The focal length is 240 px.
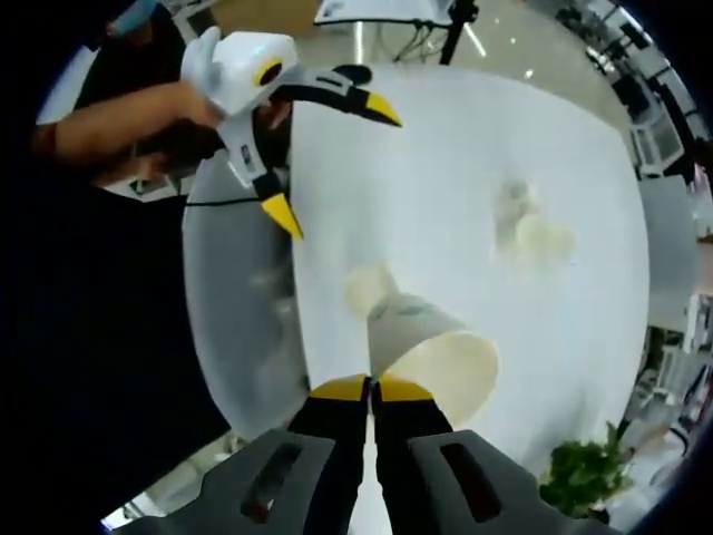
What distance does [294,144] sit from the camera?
39.1cm

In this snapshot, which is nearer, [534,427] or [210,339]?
[210,339]

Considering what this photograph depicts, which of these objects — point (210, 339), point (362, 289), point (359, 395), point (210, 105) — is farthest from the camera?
point (362, 289)

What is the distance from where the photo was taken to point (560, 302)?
39.2 cm

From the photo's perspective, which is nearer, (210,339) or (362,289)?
(210,339)

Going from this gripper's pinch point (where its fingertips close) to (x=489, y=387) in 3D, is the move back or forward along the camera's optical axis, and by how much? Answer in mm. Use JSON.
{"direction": "back", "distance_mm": 24}

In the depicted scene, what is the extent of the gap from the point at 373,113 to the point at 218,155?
0.22 m

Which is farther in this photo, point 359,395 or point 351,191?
point 351,191

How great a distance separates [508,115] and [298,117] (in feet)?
1.56

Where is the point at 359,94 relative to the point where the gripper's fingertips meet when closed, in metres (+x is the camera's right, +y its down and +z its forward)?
(-0.019, -0.232, 0.060)

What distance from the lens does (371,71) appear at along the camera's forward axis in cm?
38.4

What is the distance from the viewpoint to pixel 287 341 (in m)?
0.42

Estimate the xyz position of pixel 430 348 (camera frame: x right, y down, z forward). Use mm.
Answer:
(26, 32, 93)

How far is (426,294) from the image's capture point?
1.286 ft

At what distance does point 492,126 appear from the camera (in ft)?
1.28

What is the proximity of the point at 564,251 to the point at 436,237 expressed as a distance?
24.8cm

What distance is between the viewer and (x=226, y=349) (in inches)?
12.07

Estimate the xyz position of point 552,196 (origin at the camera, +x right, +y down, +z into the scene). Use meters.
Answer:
(0.414, -0.167, 0.391)

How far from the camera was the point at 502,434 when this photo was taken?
39.3 centimetres

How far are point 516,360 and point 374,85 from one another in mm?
652

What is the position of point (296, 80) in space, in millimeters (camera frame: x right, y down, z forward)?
(-66, -178, 160)

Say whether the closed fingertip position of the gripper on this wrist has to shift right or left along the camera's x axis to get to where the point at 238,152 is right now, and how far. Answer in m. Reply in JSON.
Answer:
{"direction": "left", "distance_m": 0.121}

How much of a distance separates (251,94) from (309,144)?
0.28 m

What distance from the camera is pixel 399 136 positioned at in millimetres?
391

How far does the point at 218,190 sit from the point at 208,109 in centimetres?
15.3

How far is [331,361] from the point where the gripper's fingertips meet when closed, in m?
0.29

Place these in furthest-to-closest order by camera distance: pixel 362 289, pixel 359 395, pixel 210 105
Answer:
1. pixel 362 289
2. pixel 210 105
3. pixel 359 395
